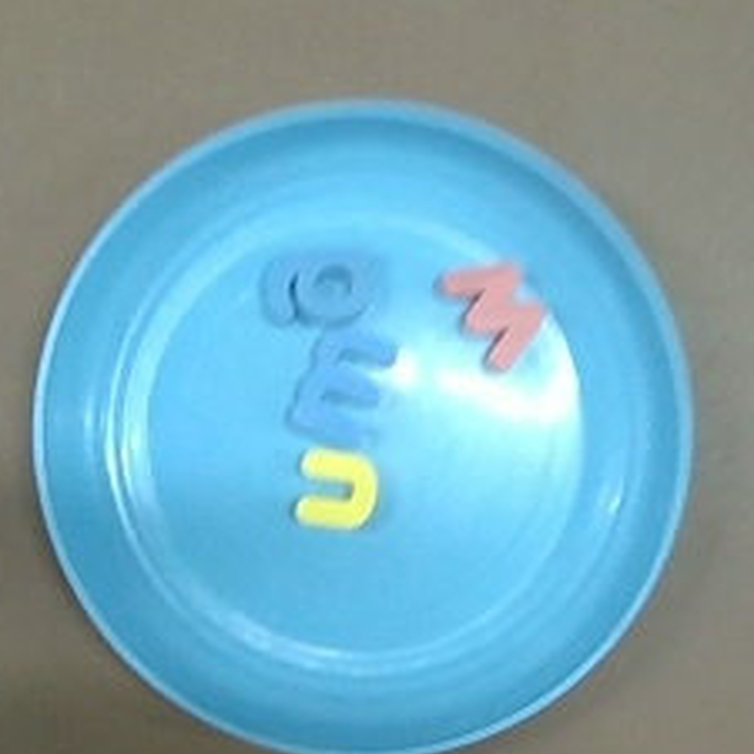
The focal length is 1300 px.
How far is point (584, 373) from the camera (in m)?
0.407
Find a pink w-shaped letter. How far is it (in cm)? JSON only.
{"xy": [500, 316], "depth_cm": 40.4}
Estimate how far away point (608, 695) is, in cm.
42.1
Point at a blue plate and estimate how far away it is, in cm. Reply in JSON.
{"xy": [366, 387], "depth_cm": 40.6}
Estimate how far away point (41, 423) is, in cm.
38.6
